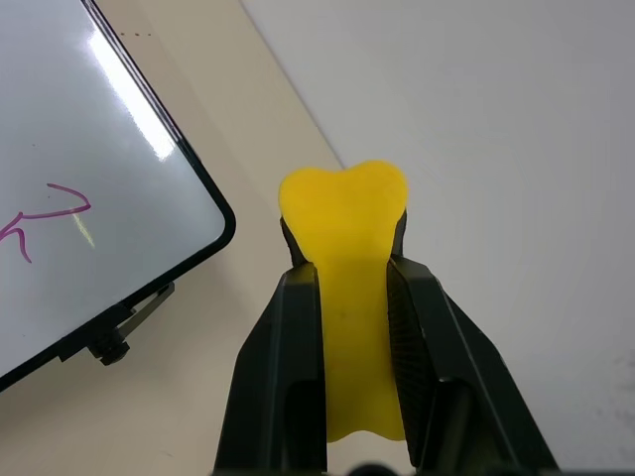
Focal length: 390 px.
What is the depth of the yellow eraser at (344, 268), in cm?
9.6
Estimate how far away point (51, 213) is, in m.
0.171
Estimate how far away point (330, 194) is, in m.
0.103
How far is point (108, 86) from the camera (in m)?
0.178
